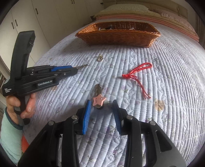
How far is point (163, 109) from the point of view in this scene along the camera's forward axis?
0.329 feet

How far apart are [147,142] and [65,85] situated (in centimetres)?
19.1

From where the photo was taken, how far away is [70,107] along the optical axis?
13.9 cm

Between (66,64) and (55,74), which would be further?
(66,64)

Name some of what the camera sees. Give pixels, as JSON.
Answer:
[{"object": "red cord", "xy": [126, 76]}]

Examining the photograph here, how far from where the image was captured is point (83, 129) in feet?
0.207

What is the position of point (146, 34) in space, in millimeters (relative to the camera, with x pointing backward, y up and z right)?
(-155, 130, 118)

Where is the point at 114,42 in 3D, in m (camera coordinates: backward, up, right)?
(-0.237, 0.138, 0.043)

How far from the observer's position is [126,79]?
15.4 cm

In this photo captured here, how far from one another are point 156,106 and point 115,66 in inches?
4.92

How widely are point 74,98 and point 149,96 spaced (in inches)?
5.58

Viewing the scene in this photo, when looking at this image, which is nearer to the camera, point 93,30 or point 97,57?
point 97,57

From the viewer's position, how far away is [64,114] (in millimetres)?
131

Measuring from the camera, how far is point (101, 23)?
31.3 cm

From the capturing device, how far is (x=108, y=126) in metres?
0.107

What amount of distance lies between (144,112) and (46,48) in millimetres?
1354

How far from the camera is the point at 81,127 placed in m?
0.065

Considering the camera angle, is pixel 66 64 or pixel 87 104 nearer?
pixel 87 104
